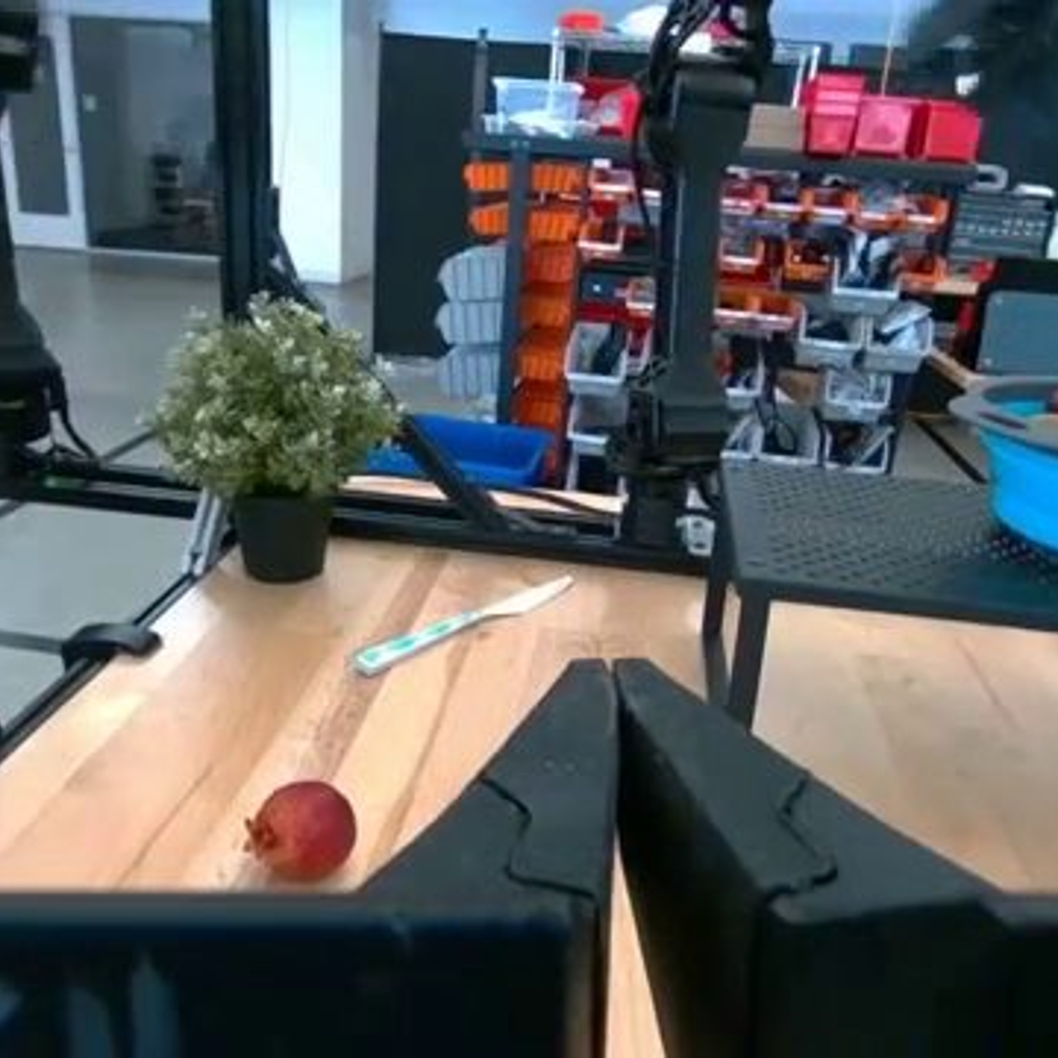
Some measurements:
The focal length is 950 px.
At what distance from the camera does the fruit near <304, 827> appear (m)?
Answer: 0.443 m, roughly.
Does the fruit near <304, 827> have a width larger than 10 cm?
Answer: no
